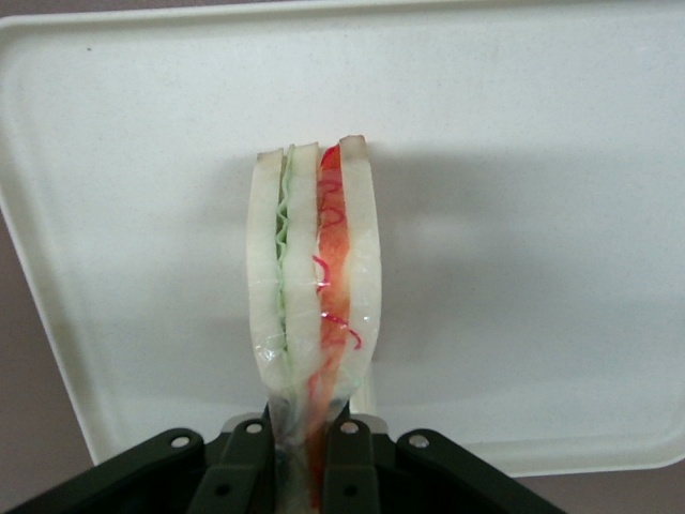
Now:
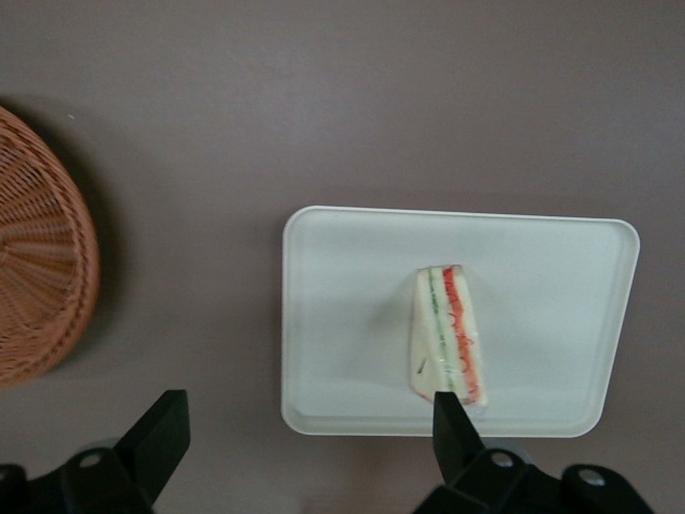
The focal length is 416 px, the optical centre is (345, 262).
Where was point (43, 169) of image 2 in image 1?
out of view
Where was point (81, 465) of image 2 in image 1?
on the gripper
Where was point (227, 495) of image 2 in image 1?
out of view
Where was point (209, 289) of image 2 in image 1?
out of view
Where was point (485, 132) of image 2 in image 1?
out of view
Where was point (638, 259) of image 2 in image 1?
out of view
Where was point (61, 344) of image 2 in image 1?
out of view
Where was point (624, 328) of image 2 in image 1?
out of view
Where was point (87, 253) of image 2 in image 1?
out of view
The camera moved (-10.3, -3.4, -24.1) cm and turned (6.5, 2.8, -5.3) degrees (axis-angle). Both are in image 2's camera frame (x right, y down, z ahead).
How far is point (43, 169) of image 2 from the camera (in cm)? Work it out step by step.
Same point in image 1: out of view, so can't triangulate
Depth ≈ 35.3 cm
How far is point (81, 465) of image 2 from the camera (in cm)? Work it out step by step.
Same point in image 1: it moves with the camera, so can't triangulate
Depth ≈ 10.0 cm
